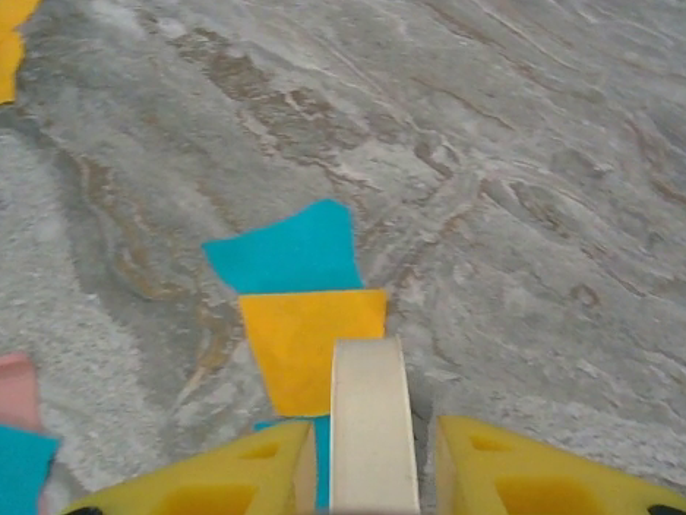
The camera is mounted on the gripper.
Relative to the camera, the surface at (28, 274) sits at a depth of 26 cm.
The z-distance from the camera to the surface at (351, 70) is 32 cm.
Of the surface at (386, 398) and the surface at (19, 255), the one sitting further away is the surface at (19, 255).
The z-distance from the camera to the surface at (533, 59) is 34 cm.
